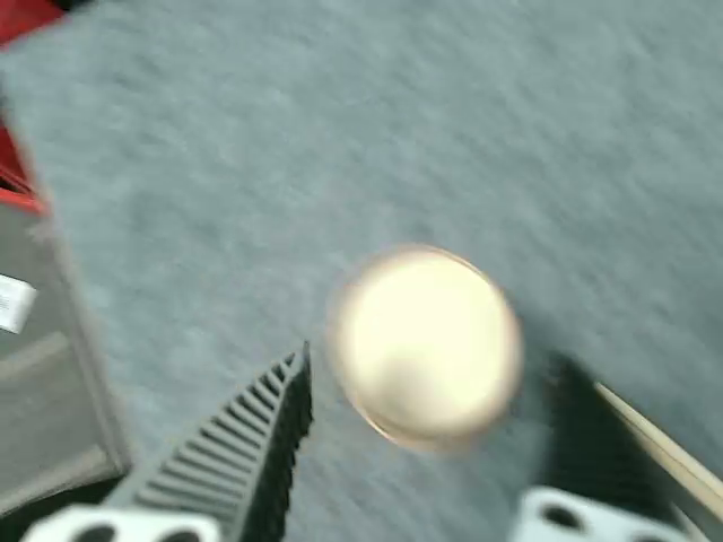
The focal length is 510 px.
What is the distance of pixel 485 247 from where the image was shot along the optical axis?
232 mm

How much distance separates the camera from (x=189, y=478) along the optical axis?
0.276 ft

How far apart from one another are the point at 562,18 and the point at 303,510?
25.9 centimetres

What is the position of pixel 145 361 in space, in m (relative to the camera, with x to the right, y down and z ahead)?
(-0.100, 0.041, 0.239)

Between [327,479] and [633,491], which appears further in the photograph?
[327,479]

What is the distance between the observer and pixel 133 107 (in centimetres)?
26.5

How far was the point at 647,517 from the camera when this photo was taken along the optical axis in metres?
0.077

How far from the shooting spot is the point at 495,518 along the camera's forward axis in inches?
8.29

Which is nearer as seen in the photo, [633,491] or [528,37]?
[633,491]

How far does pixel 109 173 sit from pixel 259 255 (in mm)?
91

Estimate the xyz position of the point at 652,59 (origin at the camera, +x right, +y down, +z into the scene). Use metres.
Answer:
(0.138, -0.101, 0.241)

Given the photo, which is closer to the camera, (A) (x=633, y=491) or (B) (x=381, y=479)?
(A) (x=633, y=491)

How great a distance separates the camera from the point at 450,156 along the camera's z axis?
0.242m

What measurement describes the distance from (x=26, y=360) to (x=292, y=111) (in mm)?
898

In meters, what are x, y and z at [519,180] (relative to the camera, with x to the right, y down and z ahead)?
(0.073, -0.043, 0.237)

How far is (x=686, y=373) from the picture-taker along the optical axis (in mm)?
212

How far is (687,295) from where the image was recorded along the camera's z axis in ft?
0.717

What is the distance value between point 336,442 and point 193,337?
0.269 feet

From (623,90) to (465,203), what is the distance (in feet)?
0.299

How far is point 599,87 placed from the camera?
0.791 feet

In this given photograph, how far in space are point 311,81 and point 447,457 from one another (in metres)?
0.189
